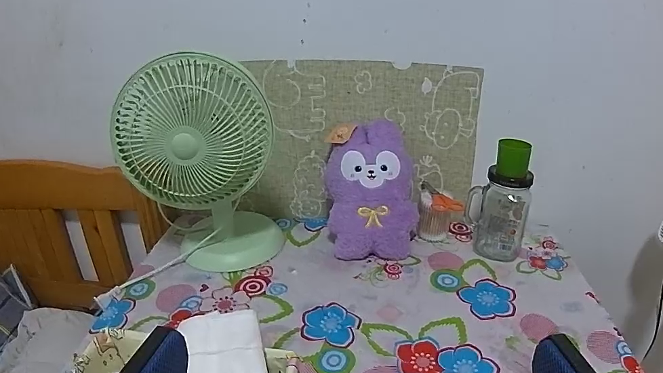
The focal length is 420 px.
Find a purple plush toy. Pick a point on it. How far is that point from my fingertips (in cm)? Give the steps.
Where the fingertips would meet: pixel (356, 320), depth: about 13.1 cm
Purple plush toy: pixel (369, 170), depth: about 64.5 cm
Ahead = object depth - fingertip depth = 64.5 - 13.1 = 51.4 cm
Right of the fingertips: about 2.0 cm
Down from the fingertips: about -9.8 cm
Straight-line distance = sqrt(ahead^2 + right^2 + down^2) = sqrt(51.4^2 + 2.0^2 + (-9.8)^2) = 52.4 cm
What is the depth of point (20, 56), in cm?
62.9
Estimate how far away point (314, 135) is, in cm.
71.9
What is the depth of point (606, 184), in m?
0.75
